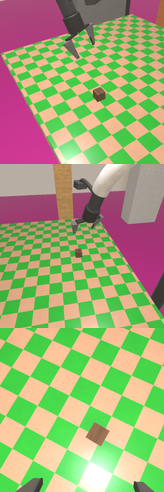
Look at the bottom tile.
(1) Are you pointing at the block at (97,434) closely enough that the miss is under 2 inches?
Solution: yes
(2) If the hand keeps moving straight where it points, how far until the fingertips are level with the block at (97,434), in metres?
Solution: 0.15 metres
